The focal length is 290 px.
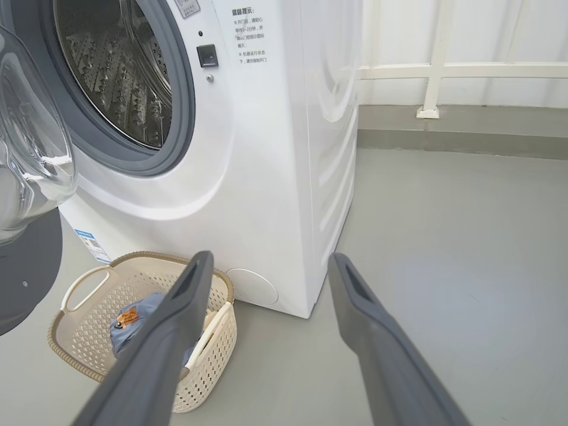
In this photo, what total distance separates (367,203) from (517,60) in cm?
62.6

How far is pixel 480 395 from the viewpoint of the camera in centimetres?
43.0

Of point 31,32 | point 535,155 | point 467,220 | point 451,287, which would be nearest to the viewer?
point 31,32

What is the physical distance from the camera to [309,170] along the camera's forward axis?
38.1 cm

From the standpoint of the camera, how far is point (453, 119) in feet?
3.270

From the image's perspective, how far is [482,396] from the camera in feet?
1.406

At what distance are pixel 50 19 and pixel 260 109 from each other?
15.38 inches

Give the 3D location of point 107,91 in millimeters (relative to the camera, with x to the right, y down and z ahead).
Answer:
(-335, -232, 528)

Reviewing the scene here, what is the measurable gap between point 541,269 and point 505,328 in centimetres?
17.7

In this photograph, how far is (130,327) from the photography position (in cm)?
46.0

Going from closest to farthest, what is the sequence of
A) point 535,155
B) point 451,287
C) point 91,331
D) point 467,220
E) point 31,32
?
1. point 31,32
2. point 91,331
3. point 451,287
4. point 467,220
5. point 535,155

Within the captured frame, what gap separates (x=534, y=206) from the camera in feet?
2.421

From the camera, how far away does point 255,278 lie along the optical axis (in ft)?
1.640

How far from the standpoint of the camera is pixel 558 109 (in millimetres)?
979

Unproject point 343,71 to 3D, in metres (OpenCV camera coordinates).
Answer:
(0.094, -0.223, 0.469)

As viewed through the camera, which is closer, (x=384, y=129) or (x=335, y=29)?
(x=335, y=29)

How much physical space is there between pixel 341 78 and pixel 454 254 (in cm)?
44.3

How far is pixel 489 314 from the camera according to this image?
530 millimetres

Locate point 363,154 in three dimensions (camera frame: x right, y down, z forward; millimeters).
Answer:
(275, -203, 1038)

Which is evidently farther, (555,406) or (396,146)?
(396,146)

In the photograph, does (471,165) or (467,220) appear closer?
(467,220)

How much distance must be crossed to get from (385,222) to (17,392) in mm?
836

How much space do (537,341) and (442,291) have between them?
0.151 m
